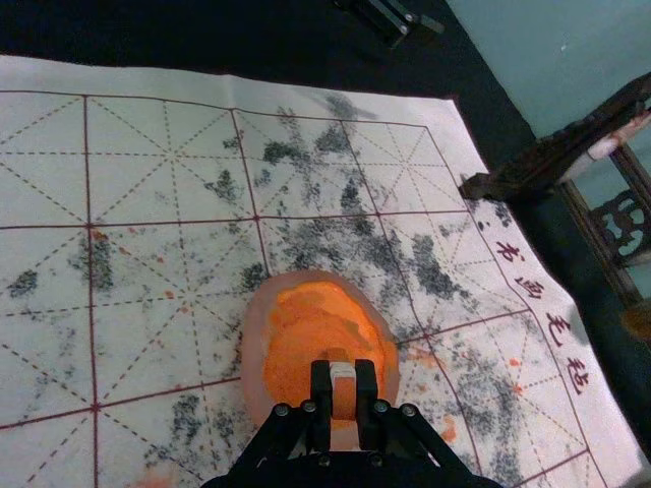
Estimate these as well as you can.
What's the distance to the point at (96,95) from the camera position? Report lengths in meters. approximately 0.268 m
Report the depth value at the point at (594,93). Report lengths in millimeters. approximately 410 mm
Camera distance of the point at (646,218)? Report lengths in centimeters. approximately 27.5 cm
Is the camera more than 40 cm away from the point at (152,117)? no
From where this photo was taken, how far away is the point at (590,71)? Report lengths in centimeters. approximately 41.2 cm
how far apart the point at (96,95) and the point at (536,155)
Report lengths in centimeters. approximately 33.5 cm
